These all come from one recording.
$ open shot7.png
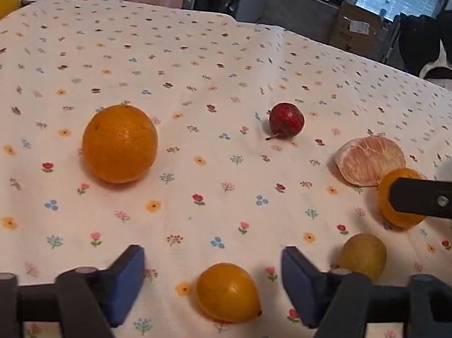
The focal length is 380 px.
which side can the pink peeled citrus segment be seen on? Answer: right
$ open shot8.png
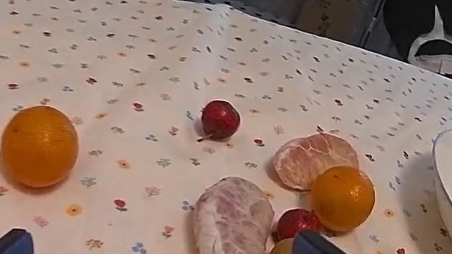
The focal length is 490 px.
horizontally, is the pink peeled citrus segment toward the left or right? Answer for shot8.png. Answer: right
